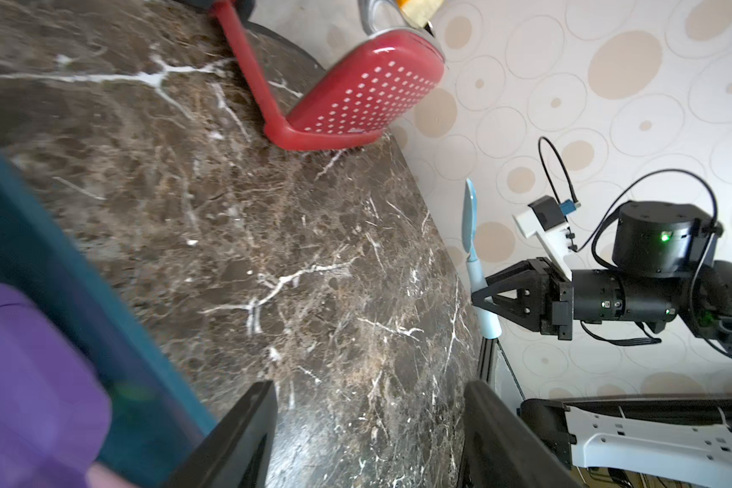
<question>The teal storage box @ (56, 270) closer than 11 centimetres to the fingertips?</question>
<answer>no</answer>
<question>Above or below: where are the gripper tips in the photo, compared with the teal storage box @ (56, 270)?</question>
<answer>below</answer>
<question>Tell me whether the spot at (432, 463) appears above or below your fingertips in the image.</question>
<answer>below</answer>
